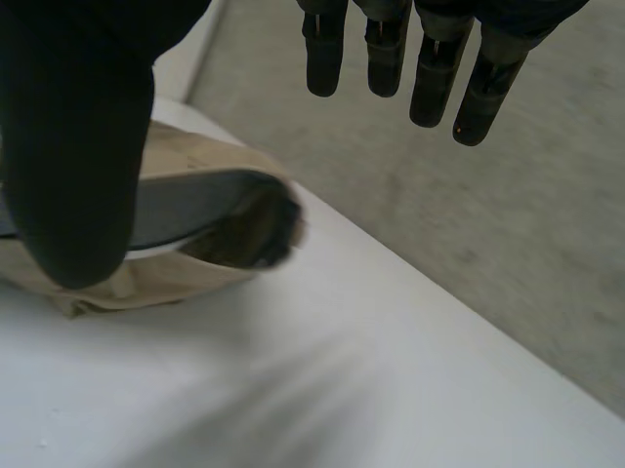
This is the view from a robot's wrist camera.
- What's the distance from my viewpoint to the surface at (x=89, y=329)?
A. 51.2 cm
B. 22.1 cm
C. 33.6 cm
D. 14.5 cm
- C. 33.6 cm
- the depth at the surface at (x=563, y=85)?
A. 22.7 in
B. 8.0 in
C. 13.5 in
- A. 22.7 in
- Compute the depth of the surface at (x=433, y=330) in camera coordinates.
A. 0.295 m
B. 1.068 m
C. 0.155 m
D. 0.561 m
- D. 0.561 m
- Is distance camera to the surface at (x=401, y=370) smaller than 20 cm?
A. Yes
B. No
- B. No
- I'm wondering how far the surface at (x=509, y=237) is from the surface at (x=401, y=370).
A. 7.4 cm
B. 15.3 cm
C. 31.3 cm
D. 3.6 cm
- C. 31.3 cm
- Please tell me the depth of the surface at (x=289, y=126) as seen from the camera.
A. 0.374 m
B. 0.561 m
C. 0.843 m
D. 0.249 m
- C. 0.843 m
